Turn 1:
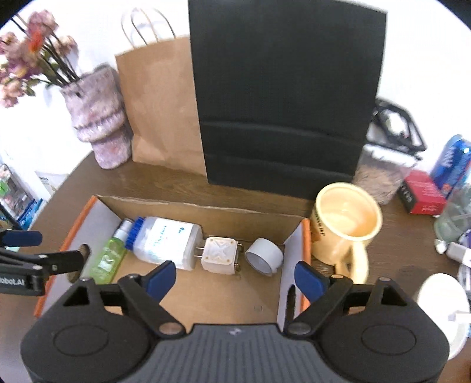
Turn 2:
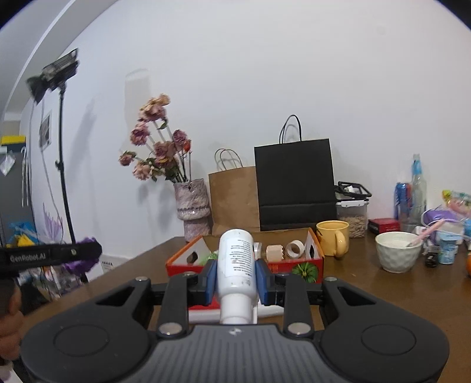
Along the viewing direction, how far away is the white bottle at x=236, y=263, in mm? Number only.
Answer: 128
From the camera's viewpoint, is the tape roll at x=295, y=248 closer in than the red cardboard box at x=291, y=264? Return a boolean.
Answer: false
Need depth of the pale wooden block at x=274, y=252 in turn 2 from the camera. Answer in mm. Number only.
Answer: 572
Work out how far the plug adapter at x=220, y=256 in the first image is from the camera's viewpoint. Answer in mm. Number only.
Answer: 278
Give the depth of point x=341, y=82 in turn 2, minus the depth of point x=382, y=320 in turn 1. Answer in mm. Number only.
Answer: 586
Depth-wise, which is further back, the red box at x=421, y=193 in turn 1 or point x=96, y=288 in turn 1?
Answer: red box at x=421, y=193 in turn 1
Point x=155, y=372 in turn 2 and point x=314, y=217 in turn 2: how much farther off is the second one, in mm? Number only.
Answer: 632
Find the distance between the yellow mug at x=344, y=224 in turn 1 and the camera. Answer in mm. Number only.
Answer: 305
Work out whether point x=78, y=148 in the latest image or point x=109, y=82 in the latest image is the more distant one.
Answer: point x=78, y=148 in the latest image
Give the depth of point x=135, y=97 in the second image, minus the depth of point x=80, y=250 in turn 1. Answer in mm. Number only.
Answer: 696
